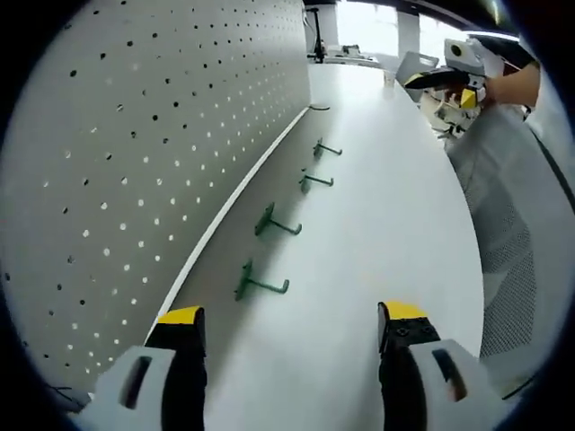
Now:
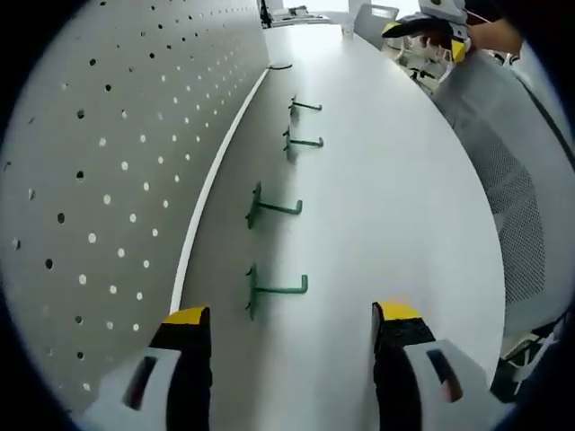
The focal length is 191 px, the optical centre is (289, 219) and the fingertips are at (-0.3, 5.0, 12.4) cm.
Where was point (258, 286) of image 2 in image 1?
[249, 278]
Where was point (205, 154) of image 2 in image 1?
[227, 184]
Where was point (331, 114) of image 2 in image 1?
[351, 158]
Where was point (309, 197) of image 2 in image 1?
[310, 223]
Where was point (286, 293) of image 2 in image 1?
[269, 289]
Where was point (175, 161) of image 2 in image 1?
[199, 186]
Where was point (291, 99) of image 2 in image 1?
[317, 140]
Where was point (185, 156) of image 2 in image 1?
[209, 183]
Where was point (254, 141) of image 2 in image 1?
[278, 171]
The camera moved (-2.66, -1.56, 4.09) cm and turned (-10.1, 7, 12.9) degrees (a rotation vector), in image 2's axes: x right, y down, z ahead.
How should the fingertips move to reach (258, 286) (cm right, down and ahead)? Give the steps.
Match in image 1: (249, 278)
Lens distortion: small
With the camera's turn undone = (249, 278) rotated by (10.1, -7, -12.9) degrees = (237, 254)
Disparity in y = 254 - 286 = -32 px
Pixels from centre = 254 - 219 = 35 px
Depth = (focal length · move down - pixels from centre · move ahead) / disparity = (191 · (-1.56) - 35 · 4.09) / (-32) = (-297.96 - 143.15) / (-32) = -441.11 / (-32) = 13.8 cm
Right of the camera ≈ -2.4 cm
Down from the camera ≈ 5.1 cm
Offset = (right, down, depth) - fingertips = (-2.4, 5.1, 13.8) - (-0.3, 5.0, 12.4) = (-2.1, 0.1, 1.4) cm
If I closed now, would that point be between the fingertips? maybe
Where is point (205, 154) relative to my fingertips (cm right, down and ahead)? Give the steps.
Match in image 1: (227, 184)
Lens distortion: too large to triangulate
Depth by eye ≈ 18.5 cm
Right of the camera ≈ -9.2 cm
Down from the camera ≈ -7.1 cm
Offset = (right, down, depth) - fingertips = (-9.2, -7.1, 18.5) - (-0.3, 5.0, 12.4) = (-8.9, -12.1, 6.1) cm
If I closed now, would that point be between the fingertips? no
